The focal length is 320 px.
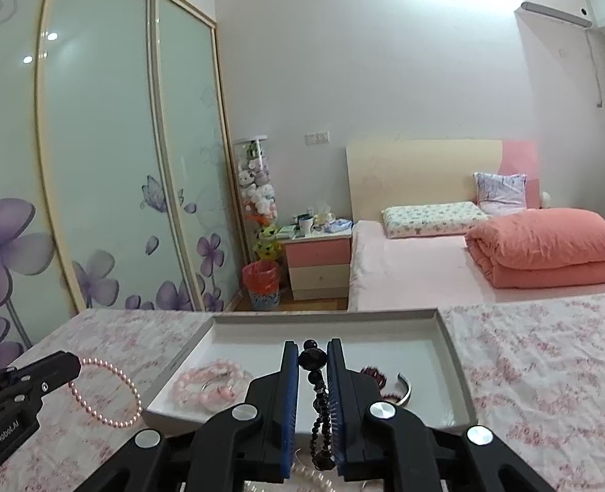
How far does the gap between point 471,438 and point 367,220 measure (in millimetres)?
2303

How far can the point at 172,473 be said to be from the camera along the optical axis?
0.195 ft

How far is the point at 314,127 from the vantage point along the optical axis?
2.278 meters

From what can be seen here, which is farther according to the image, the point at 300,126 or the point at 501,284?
the point at 300,126

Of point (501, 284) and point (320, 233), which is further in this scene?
point (320, 233)

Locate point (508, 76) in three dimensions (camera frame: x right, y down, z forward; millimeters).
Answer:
(1590, -1381, 1844)

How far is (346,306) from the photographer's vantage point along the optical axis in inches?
81.45

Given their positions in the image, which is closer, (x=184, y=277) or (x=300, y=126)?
(x=184, y=277)

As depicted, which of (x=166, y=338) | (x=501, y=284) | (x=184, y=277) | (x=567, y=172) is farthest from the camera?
(x=567, y=172)

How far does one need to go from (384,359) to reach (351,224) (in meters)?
1.921

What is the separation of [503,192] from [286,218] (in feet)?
5.485

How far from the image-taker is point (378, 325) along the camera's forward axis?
414 mm

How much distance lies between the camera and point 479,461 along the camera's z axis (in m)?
0.051

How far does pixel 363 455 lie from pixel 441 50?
2.635 metres

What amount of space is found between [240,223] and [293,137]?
2.636ft

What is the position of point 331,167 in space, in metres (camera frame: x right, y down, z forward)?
(0.211, -0.594, 2.335)

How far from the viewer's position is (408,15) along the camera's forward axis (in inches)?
74.05

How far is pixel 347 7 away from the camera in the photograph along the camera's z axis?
1.954m

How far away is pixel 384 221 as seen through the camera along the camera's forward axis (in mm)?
2026

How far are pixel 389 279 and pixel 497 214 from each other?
1.071m

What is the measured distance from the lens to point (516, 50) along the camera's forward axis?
5.758ft

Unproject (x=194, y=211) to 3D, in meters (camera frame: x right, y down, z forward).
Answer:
(-0.669, -0.221, 1.891)

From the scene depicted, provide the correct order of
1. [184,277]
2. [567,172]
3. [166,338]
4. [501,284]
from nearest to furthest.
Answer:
1. [166,338]
2. [501,284]
3. [184,277]
4. [567,172]
